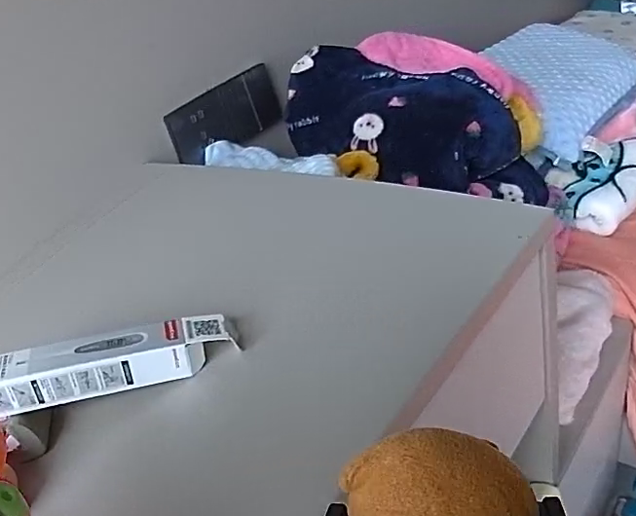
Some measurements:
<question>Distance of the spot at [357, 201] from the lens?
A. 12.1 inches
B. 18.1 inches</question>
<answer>B</answer>
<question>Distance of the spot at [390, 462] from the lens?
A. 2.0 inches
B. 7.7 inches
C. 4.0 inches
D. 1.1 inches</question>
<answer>C</answer>
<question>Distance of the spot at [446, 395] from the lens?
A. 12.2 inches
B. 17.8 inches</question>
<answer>A</answer>
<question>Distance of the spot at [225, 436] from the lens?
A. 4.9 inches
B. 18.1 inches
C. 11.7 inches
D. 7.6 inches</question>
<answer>C</answer>
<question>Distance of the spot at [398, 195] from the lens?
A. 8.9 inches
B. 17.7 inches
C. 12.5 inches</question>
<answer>B</answer>
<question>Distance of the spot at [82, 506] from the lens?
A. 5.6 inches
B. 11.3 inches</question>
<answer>B</answer>
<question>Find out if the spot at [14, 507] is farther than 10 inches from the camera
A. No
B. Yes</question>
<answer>A</answer>
